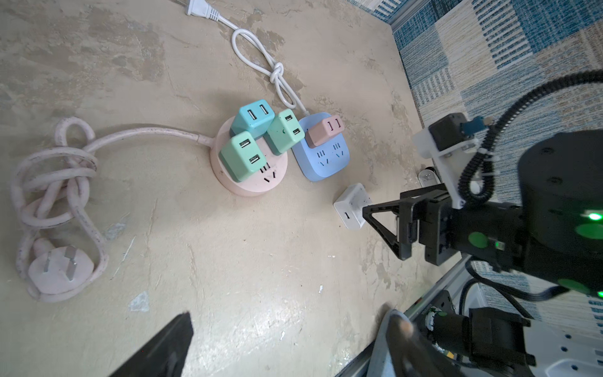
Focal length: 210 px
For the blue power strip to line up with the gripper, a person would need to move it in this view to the left.
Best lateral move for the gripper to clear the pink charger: left.
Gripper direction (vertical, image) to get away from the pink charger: down.
